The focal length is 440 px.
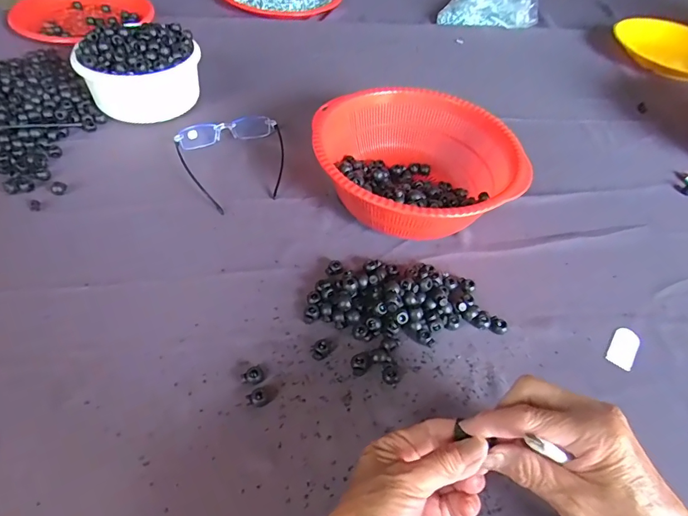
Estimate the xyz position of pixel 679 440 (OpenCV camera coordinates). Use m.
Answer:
(0.301, 0.164, 0.399)

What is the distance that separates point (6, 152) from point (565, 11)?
122.0 centimetres

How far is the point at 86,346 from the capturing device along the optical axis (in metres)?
0.408

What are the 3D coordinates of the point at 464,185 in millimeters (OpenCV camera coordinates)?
(156, -94, 574)

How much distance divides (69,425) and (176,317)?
0.122m

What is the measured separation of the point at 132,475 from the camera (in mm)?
345

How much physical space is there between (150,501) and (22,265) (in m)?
0.286

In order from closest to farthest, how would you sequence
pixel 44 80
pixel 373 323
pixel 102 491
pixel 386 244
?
pixel 102 491 → pixel 373 323 → pixel 386 244 → pixel 44 80

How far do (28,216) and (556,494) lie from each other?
57.1 cm

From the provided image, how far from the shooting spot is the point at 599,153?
68.9 centimetres

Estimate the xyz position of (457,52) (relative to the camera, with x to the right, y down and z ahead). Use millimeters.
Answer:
(227, -414, 892)

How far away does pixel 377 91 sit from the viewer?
55.8 cm

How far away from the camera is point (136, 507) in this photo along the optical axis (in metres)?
0.331

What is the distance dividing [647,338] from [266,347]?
0.391 m

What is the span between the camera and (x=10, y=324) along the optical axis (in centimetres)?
41.9

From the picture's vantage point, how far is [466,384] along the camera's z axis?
414 millimetres

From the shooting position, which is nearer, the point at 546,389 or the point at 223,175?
the point at 546,389

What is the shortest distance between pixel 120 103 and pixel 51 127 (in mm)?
92

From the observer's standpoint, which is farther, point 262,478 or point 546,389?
point 262,478

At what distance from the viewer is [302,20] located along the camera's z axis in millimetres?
946

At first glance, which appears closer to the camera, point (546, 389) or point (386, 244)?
point (546, 389)

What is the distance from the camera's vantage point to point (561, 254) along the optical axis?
524 millimetres

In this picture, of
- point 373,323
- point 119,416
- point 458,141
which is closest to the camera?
point 119,416
